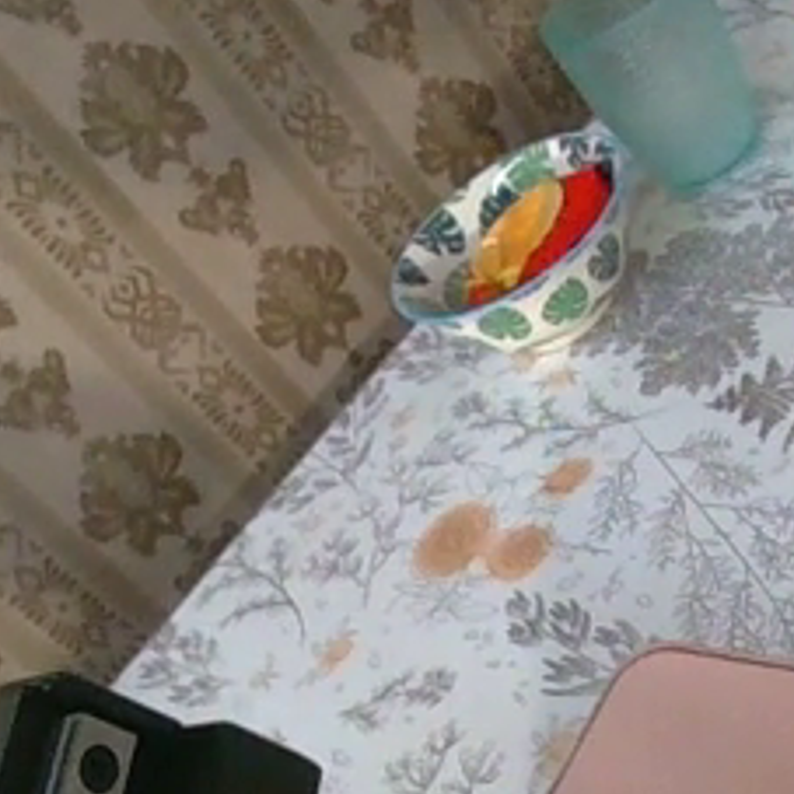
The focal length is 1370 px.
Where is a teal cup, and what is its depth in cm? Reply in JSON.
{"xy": [634, 36], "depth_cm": 58.4}
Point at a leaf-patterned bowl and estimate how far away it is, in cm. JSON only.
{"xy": [543, 316], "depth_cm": 58.7}
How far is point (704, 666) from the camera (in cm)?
33.7
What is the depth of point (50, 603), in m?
0.706
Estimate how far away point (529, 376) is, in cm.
62.6
